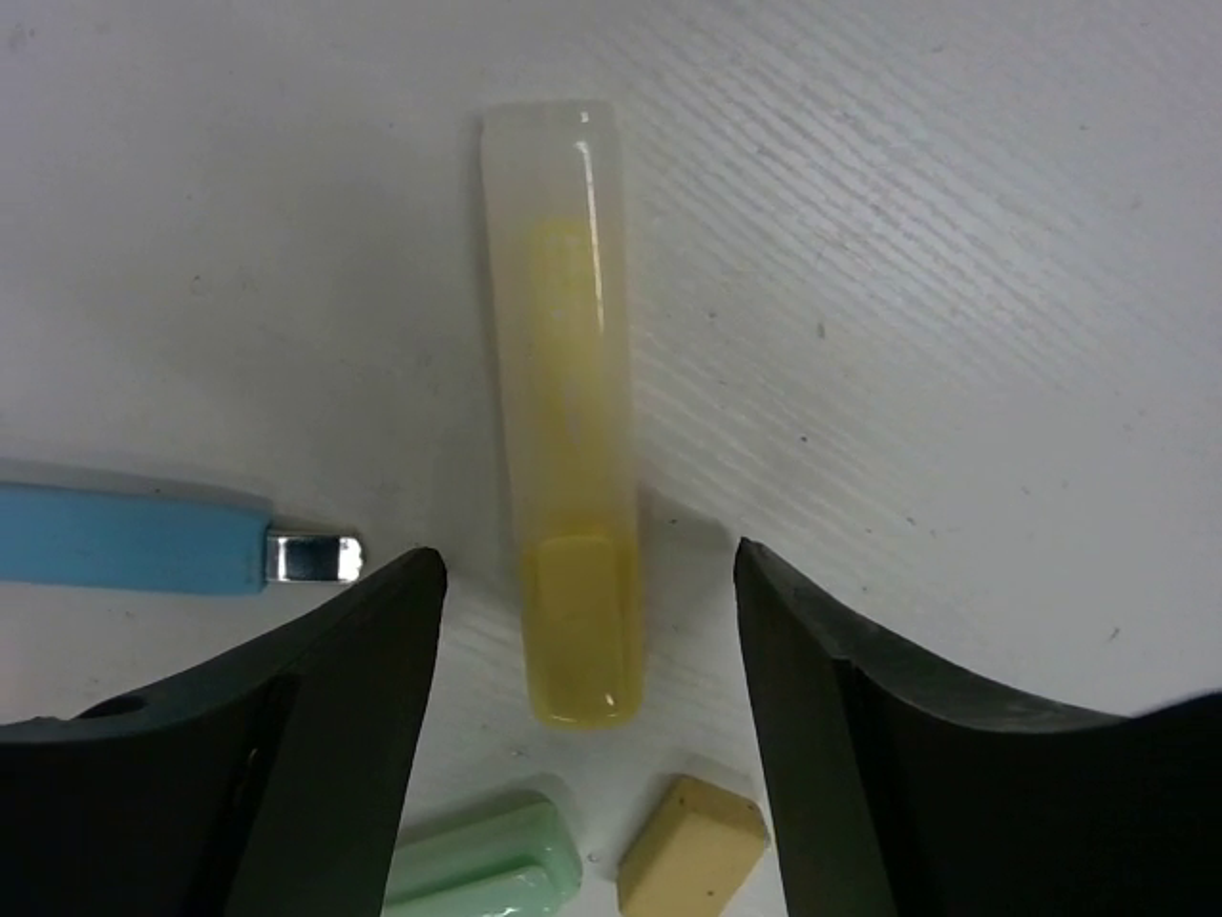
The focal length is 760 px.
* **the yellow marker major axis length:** 11.8 centimetres.
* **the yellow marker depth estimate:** 14.4 centimetres.
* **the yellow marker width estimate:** 2.5 centimetres.
